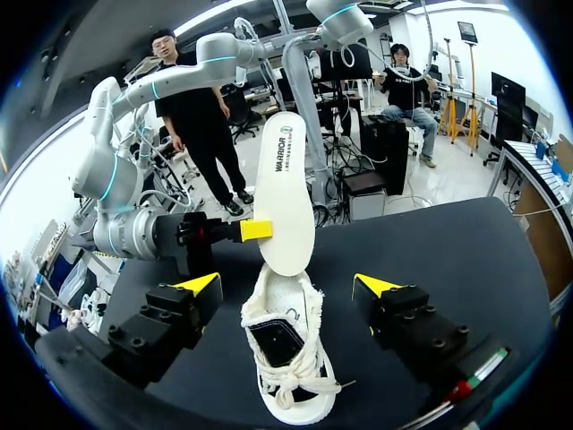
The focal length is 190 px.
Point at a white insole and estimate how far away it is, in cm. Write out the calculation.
Location: (286, 196)
Opposite edges: (254, 197), (307, 192)
Apparent size = sqrt((307 - 254)**2 + (197 - 192)**2) = 53 px
Actual size ~ 7.0 cm
Distance = focal length * actual size / apparent size = 190 * 7.0 / 53 = 25.1 cm
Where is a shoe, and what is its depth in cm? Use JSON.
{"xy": [286, 357], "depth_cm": 15.3}
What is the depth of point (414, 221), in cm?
32.5
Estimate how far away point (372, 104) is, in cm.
316.4
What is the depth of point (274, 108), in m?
1.341
